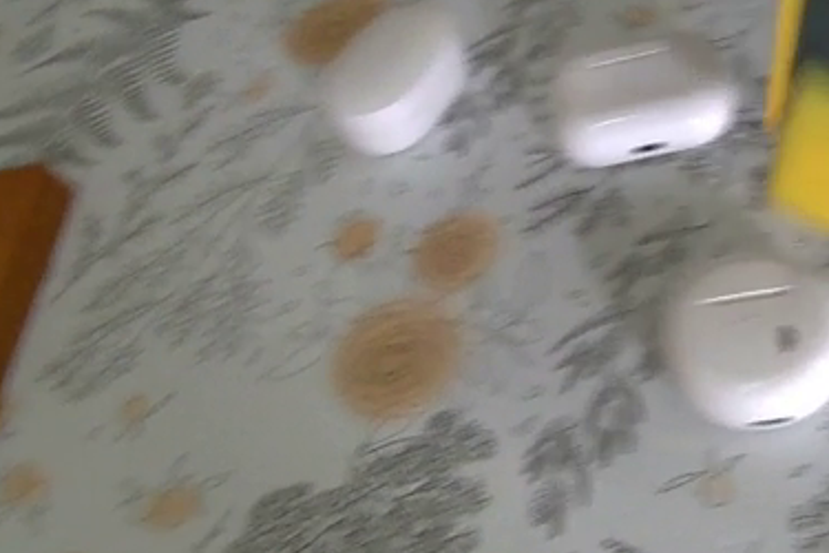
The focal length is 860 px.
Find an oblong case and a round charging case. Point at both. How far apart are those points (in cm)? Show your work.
Oblong case: pixel (644, 102), depth ≈ 26.9 cm
Round charging case: pixel (763, 341), depth ≈ 21.6 cm
Offset across the image ≈ 7.6 cm
Depth offset = 26.9 − 21.6 = 5.3 cm
Straight-line distance = √(offset across the image² + depth offset²) = √(7.6² + 5.3²) = 9.3 cm
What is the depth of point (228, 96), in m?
0.36
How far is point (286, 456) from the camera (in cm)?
25.4
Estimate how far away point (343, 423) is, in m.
0.26
